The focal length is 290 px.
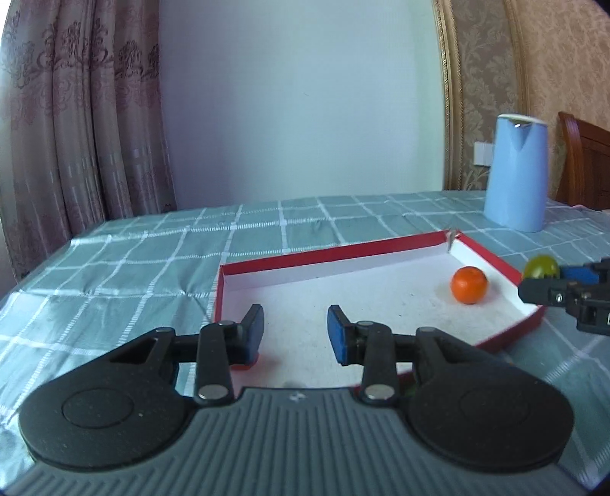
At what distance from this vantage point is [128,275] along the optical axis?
0.363m

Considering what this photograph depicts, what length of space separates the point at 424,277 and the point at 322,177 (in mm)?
910

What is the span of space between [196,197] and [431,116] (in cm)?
111.5

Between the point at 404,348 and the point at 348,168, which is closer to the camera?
the point at 404,348

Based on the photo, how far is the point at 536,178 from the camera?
402mm

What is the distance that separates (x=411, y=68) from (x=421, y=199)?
0.673 m

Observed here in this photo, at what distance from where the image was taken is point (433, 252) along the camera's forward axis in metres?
0.364

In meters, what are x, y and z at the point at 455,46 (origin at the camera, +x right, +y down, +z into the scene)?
(0.590, -0.729, 0.751)

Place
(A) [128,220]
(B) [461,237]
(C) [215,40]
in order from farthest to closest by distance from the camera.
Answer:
(C) [215,40]
(A) [128,220]
(B) [461,237]

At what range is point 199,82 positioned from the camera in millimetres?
1069

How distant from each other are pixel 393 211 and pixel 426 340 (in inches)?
20.19

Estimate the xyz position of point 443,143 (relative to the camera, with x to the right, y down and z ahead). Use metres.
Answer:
(0.551, -0.369, 0.921)

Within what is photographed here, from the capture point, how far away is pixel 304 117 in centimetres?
108.7

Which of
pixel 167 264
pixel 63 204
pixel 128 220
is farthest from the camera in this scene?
pixel 63 204

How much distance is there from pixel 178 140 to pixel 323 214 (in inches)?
38.04

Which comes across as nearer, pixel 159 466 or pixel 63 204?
pixel 159 466

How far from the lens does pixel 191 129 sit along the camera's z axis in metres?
1.162

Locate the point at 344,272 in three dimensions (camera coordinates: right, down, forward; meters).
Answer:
(0.058, 0.037, 0.344)

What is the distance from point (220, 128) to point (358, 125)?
591 mm

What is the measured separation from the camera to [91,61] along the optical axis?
0.663 metres

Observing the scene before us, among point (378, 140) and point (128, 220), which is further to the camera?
point (378, 140)

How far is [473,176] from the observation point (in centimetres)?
94.4

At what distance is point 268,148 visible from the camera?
1.159 metres
